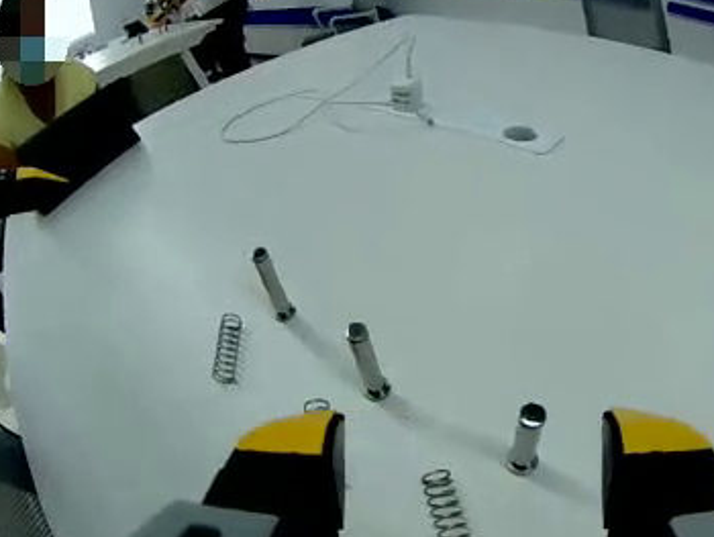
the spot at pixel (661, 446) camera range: 6.7 centimetres.
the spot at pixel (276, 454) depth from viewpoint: 9.4 centimetres.
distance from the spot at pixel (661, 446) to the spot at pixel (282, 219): 37.8 centimetres.
